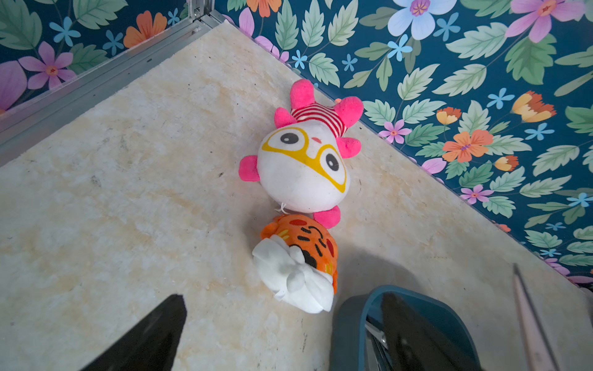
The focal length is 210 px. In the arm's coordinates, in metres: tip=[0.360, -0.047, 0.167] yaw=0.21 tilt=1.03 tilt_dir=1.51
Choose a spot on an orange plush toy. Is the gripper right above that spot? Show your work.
Orange plush toy: pixel (295, 254)
Going straight down, the gripper lands at: (229, 307)
Gap right in the image ~ 0.046 m
Gap up in the image ~ 0.041 m
Image right, in the arm's axes = (cos(yaw), sin(yaw)) = (cos(0.21), sin(0.21)) = (0.978, 0.208)
Image up, in the arm's axes = (-sin(yaw), cos(yaw)) = (-0.208, 0.978)
Move = gap right * image right + gap up * image up = 0.046 * (0.978, 0.208) + 0.041 * (-0.208, 0.978) = (0.036, 0.050) m
Goal = tip + move = (0.360, -0.047) + (0.036, 0.050) = (0.396, 0.003) m
Distance to move = sqrt(0.036**2 + 0.050**2) = 0.062 m
Lined up (within 0.02 m)? 0.062 >= 0.02, so no
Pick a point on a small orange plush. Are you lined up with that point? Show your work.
Small orange plush: pixel (301, 232)
Going straight down, the gripper lands at: (229, 307)
Gap right in the image ~ 0.059 m
Gap up in the image ~ 0.065 m
Image right, in the arm's axes = (cos(yaw), sin(yaw)) = (cos(0.21), sin(0.21)) = (0.978, 0.208)
Image up, in the arm's axes = (-sin(yaw), cos(yaw)) = (-0.208, 0.978)
Move = gap right * image right + gap up * image up = 0.059 * (0.978, 0.208) + 0.065 * (-0.208, 0.978) = (0.044, 0.076) m
Goal = tip + move = (0.360, -0.047) + (0.044, 0.076) = (0.404, 0.029) m
Distance to move = sqrt(0.044**2 + 0.076**2) = 0.088 m
Lined up (within 0.02 m)? 0.088 >= 0.02, so no
